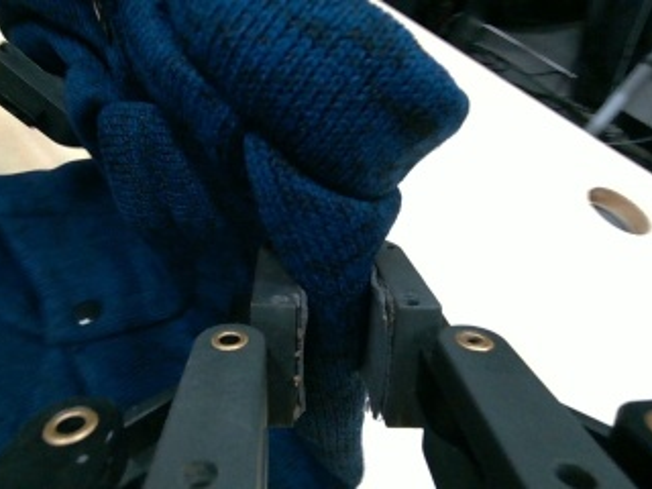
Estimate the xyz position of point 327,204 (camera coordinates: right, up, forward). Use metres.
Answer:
(0.000, 0.007, 0.082)

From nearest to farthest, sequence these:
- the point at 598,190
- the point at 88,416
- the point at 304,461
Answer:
the point at 88,416 < the point at 304,461 < the point at 598,190

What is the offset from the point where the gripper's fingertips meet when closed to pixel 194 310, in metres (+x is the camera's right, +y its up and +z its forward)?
(-0.056, -0.022, 0.075)

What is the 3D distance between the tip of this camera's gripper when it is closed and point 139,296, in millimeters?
114

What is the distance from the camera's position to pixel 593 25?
62.02 inches

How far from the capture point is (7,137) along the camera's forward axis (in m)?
0.238

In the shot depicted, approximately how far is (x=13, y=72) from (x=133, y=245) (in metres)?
0.098

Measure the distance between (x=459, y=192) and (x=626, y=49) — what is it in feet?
5.165

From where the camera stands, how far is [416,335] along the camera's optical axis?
0.080m

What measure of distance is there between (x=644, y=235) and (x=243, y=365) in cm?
37.2

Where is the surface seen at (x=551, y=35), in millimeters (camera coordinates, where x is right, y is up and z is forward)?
(833, 778, 1714)

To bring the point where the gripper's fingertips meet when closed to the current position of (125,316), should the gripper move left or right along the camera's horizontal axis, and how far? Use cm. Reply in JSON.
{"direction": "left", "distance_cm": 8.5}

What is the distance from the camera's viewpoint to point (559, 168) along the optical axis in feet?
1.223

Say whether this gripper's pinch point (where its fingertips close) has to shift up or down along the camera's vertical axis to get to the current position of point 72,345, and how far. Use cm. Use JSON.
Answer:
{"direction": "down", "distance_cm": 3.5}

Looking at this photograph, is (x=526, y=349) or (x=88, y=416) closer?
(x=88, y=416)

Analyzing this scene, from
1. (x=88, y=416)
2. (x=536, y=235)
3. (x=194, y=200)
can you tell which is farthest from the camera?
(x=536, y=235)

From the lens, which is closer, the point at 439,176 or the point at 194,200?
the point at 194,200

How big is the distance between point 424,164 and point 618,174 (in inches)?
7.38

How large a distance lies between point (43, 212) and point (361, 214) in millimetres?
189

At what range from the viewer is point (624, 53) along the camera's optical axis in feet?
4.938

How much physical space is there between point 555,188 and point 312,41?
0.330 meters

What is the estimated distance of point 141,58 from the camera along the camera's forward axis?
0.090m

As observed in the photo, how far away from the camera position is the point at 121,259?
20.0 centimetres

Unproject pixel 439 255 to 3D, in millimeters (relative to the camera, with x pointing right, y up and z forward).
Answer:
(67, -7, 270)

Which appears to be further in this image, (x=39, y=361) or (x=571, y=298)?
(x=571, y=298)

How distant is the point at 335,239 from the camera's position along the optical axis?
0.084 metres

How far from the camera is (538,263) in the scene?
0.291 m
